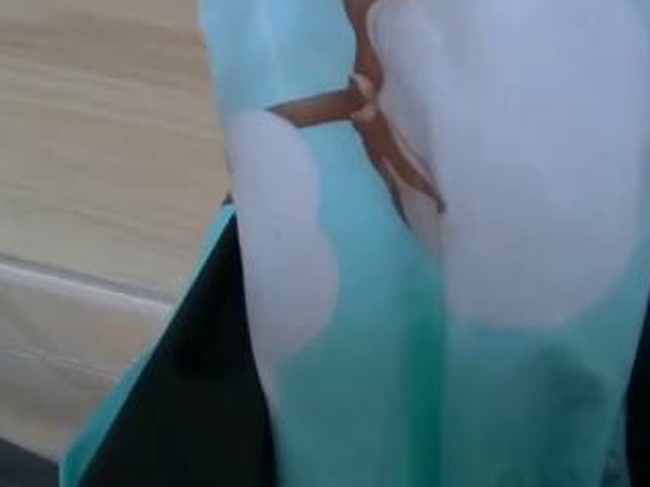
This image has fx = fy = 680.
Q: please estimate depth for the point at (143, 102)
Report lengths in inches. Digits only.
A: 12.9
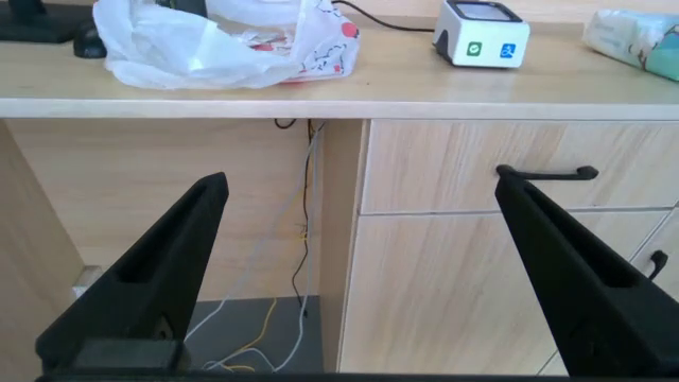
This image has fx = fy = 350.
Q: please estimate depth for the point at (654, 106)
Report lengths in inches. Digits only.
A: 15.4
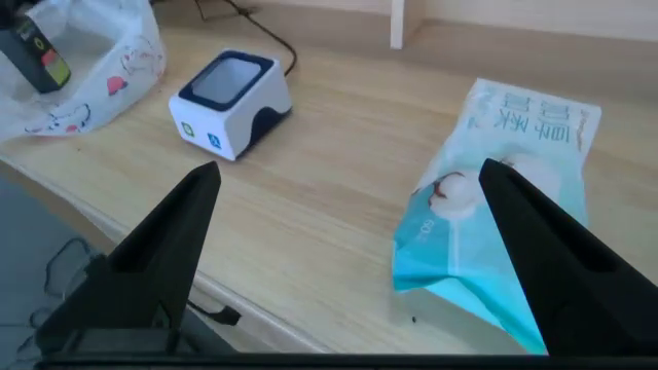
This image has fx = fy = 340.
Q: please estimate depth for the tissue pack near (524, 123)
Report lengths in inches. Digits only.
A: 10.5
